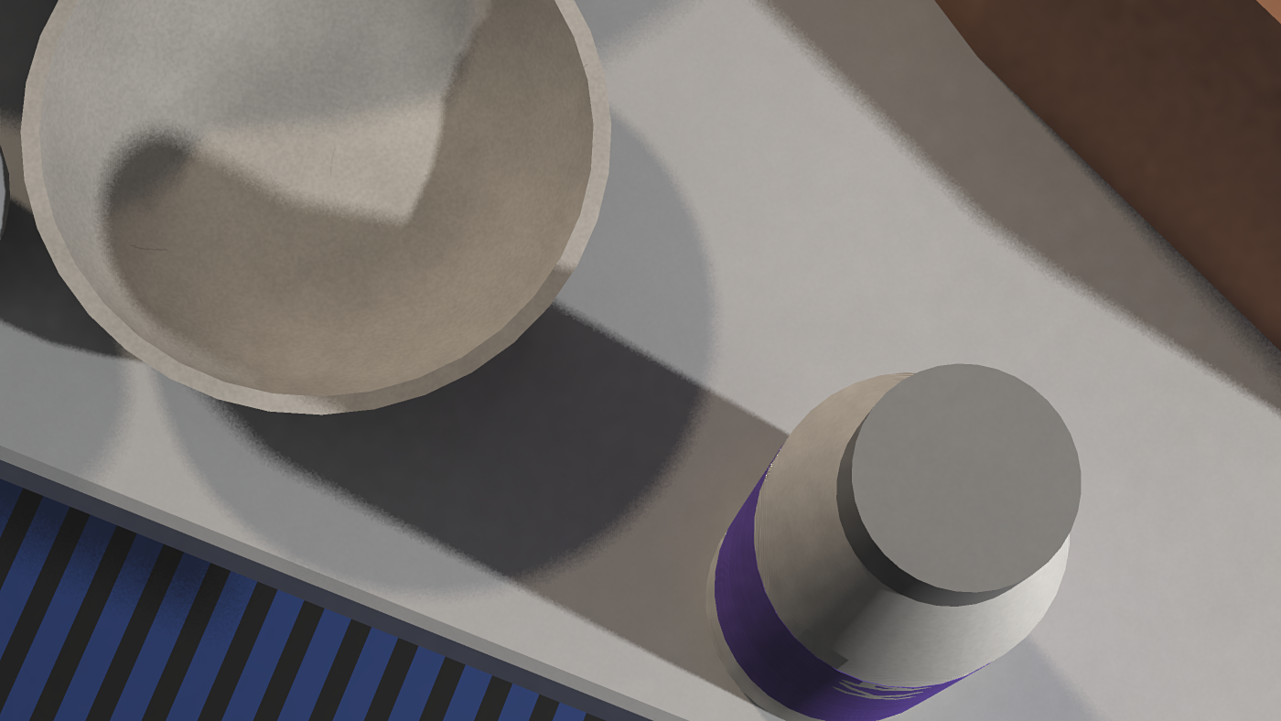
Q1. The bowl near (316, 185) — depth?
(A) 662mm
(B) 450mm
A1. (B)

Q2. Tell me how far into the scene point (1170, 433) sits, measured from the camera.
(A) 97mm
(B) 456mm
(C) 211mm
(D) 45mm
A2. (B)

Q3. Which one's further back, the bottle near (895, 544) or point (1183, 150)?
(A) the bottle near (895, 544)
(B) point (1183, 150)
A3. (B)

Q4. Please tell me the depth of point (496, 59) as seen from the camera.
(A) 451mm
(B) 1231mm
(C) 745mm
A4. (A)

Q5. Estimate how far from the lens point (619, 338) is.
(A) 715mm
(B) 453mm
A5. (B)

